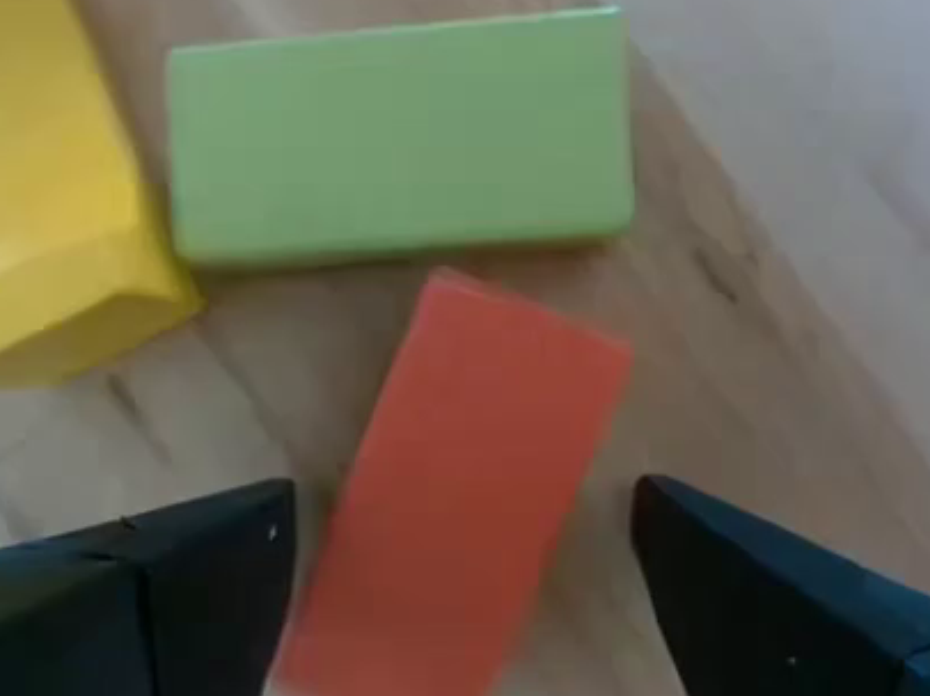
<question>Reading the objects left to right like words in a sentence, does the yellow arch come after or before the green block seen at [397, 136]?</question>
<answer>before</answer>
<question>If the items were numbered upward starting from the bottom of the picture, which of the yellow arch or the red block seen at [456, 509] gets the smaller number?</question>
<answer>the red block</answer>
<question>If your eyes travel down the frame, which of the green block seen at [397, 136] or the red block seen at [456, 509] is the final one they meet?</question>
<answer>the red block</answer>
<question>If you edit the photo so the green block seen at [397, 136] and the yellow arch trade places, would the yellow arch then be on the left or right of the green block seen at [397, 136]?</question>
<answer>right</answer>
